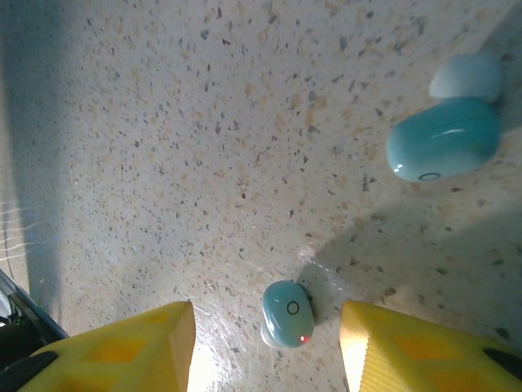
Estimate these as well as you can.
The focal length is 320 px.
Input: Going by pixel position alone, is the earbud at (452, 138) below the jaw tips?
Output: no
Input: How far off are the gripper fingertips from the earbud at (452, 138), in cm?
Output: 6.6
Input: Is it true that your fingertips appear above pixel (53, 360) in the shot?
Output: yes
